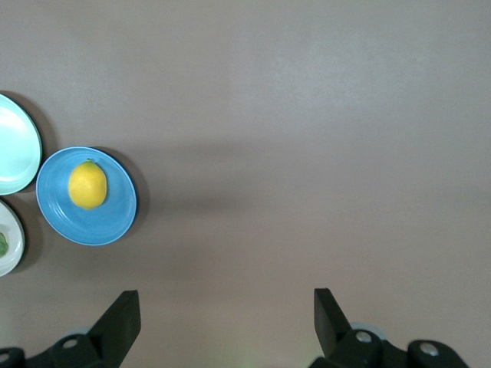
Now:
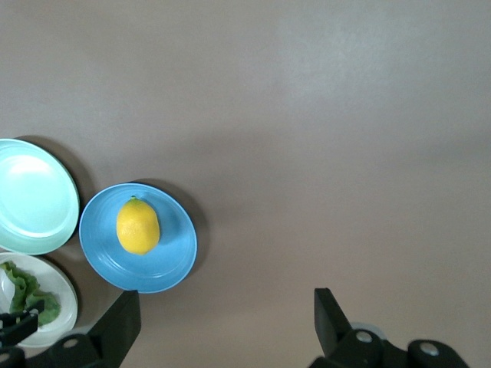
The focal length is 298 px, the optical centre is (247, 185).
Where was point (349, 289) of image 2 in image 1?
[259, 272]
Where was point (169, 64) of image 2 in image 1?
[138, 55]
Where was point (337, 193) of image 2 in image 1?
[259, 189]
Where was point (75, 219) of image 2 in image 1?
[35, 170]
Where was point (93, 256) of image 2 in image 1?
[45, 203]
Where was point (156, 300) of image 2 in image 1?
[94, 255]
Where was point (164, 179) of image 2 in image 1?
[118, 150]
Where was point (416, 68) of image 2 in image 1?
[334, 99]
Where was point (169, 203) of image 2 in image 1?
[119, 171]
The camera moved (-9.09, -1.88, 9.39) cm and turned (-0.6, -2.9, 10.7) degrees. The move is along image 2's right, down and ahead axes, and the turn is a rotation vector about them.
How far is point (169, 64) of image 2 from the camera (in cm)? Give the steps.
Same point in image 1: (138, 55)
Lens distortion: small
Without the rotation = (138, 55) rotated by (0.6, 2.9, -10.7) degrees = (132, 75)
Shift in x = 132 − 169 = -37 px
Pixels from centre = 132 − 247 = -115 px
Depth = (focal length × move right − pixels from centre × move ahead) ÷ shift = (298 × (-9.09) − (-115) × 9.39) ÷ (-37) = (-2708.82 − (-1079.85)) ÷ (-37) = -1628.97 ÷ (-37) = 44.0 cm
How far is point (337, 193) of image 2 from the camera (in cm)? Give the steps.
Same point in image 1: (259, 189)
Lens distortion: small
Without the rotation = (259, 189) rotated by (0.6, 2.9, -10.7) degrees = (274, 182)
Shift in x = 274 − 337 = -63 px
Pixels from centre = 274 − 247 = 27 px
Depth = (focal length × move right − pixels from centre × move ahead) ÷ shift = (298 × (-9.09) − 27 × 9.39) ÷ (-63) = (-2708.82 − 253.53) ÷ (-63) = -2962.35 ÷ (-63) = 47.0 cm
